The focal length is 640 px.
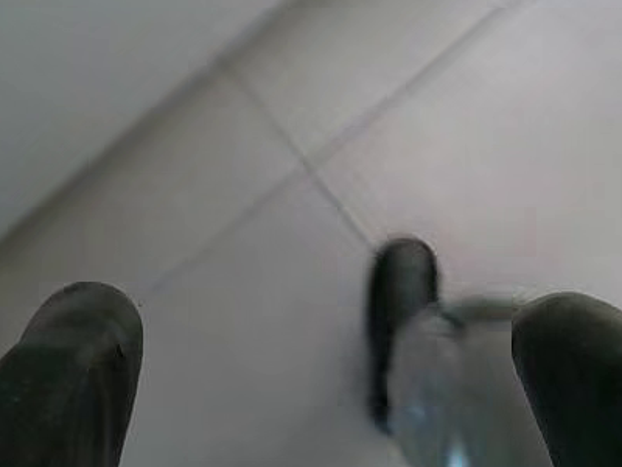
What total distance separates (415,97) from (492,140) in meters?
0.08

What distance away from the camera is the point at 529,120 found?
0.62 m

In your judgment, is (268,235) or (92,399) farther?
(268,235)

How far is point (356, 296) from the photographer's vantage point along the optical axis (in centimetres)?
61.8

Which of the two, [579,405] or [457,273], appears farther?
[457,273]

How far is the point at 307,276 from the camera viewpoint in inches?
24.38

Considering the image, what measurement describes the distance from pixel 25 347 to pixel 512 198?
0.59m

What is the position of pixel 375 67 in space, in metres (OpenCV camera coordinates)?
(0.061, -0.158, 0.623)

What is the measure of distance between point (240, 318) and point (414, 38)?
31.7 cm

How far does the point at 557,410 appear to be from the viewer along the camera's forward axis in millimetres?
91

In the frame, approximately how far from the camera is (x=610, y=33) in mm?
622

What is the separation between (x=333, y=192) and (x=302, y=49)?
5.53 inches

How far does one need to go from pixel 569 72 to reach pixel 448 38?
4.72 inches

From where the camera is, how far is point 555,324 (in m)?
0.09

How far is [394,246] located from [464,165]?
103mm

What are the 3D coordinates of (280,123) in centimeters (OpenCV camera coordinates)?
(-3.0, -10.5, 62.4)

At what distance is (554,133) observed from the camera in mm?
619

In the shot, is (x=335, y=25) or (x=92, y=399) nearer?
(x=92, y=399)

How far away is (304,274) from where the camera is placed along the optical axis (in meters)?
0.62

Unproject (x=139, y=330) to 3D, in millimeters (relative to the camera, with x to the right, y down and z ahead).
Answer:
(-28, 16, 100)

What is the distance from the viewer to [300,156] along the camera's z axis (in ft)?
2.04
